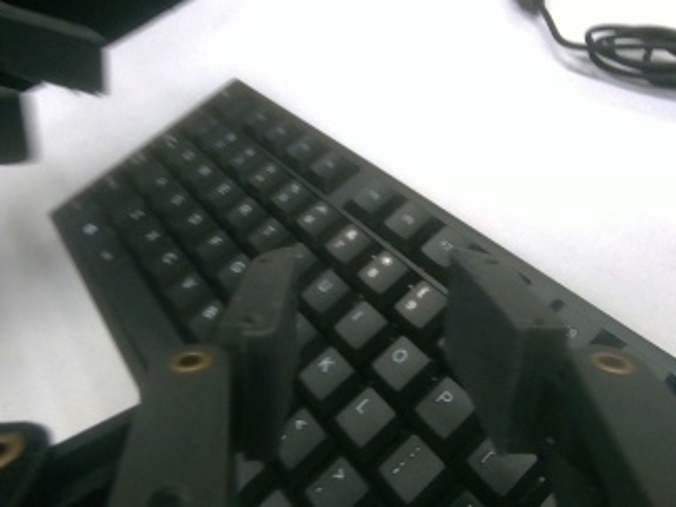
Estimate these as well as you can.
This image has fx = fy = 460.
Compared with the spot at pixel (x=429, y=421), is the spot at pixel (x=518, y=301) farther from the camera? Answer yes or no.
no
Distance of the spot at pixel (x=432, y=212) from the lens? Answer in cm. Use a full sentence.
The distance between the lens and the spot at pixel (x=432, y=212) is 17.4 cm.
Which is nearest the camera out of the spot at pixel (x=284, y=457) and the spot at pixel (x=480, y=263)? Use a full sentence.
Between the spot at pixel (x=284, y=457) and the spot at pixel (x=480, y=263), the lens is nearest to the spot at pixel (x=480, y=263).
What's the depth of the spot at pixel (x=497, y=45) in this frame? Answer in cm. Use a full sentence.
The picture puts the spot at pixel (x=497, y=45) at a depth of 26.0 cm.
